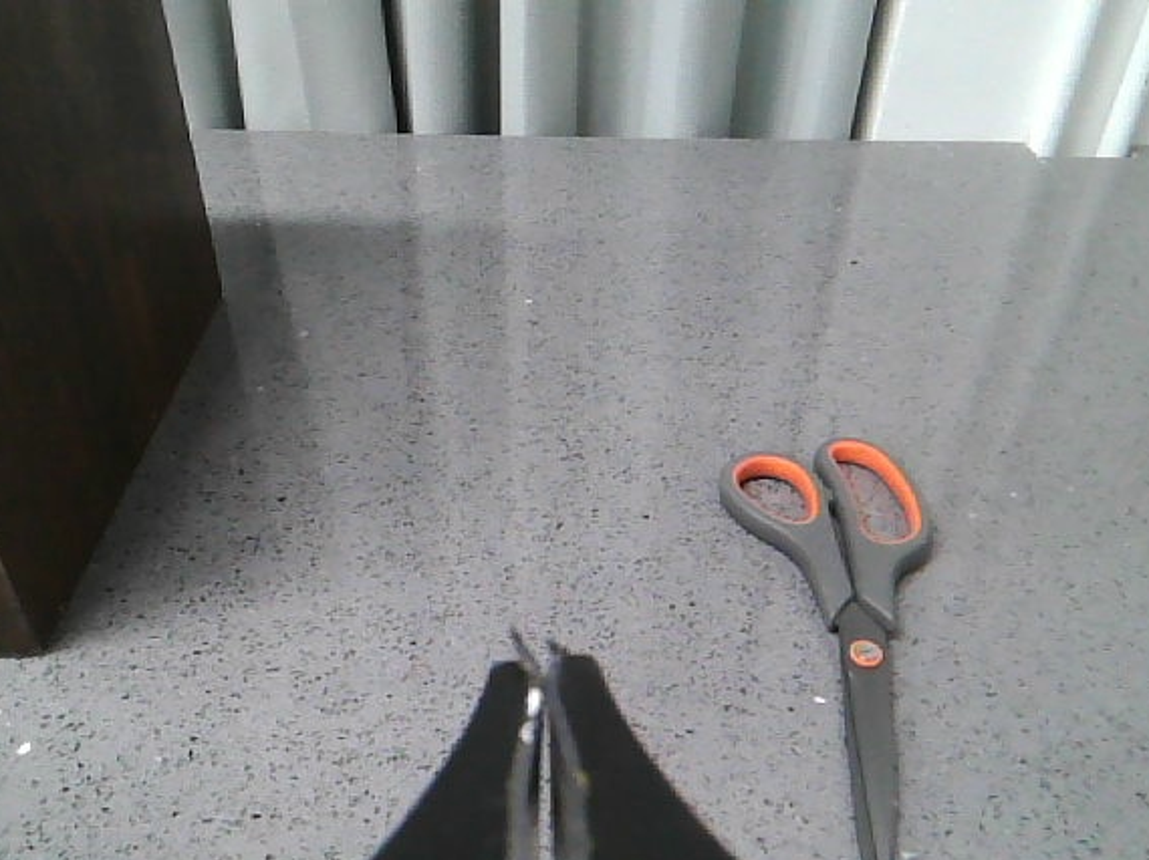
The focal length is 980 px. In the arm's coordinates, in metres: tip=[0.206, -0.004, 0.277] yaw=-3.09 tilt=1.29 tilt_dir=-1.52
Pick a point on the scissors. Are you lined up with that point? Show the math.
Scissors: at (853, 564)
Where the gripper would land if it went straight down: below the picture
Gap right in the picture: about 0.113 m
Gap up in the picture: about 0.189 m
Picture right, in the arm's axes = (cos(yaw), sin(yaw)) = (cos(-3.09), sin(-3.09)) = (-0.999, -0.052)
Picture up, in the arm's axes = (-sin(yaw), cos(yaw)) = (0.052, -0.999)
Move = gap right * picture right + gap up * picture up = 0.113 * (-0.999, -0.052) + 0.189 * (0.052, -0.999) = (-0.103, -0.195) m
New position = tip + move = (0.206, -0.004) + (-0.103, -0.195) = (0.103, -0.199) m
Distance to move = sqrt((-0.103)^2 + (-0.195)^2) = 0.221 m
Lined up (within 0.02 m)? 0.221 >= 0.02, so no
